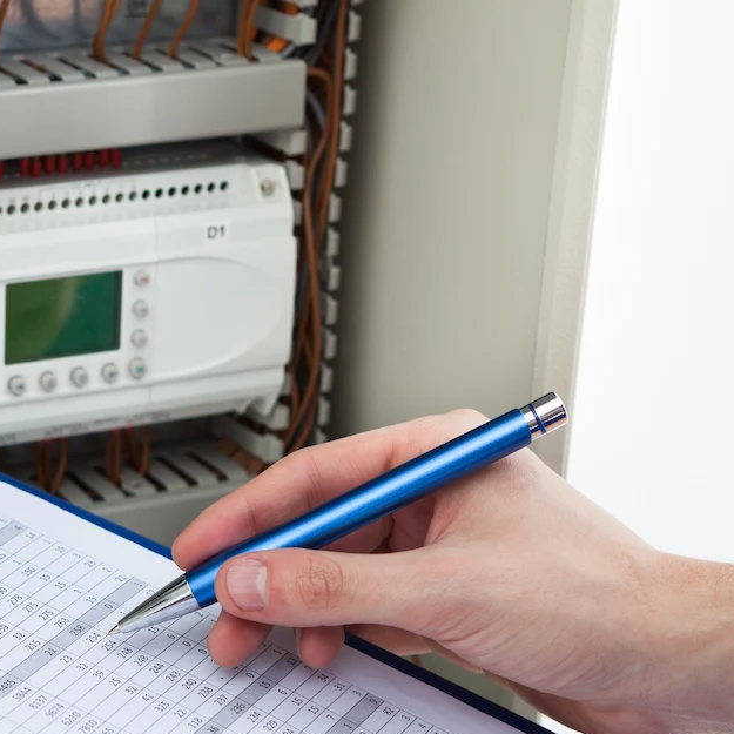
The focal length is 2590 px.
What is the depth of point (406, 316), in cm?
98.4
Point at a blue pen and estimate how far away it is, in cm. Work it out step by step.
Pixel: (359, 504)
Edges: (109, 633), (565, 406)
Apparent span = √((565 - 109)² + (633 - 406)²) = 509 px
Actual span ≈ 14.6 cm
Depth = focal length · actual span / apparent span = 2590 · 14.6 / 509 = 74.3 cm
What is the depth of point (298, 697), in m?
0.732
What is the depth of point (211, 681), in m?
0.731
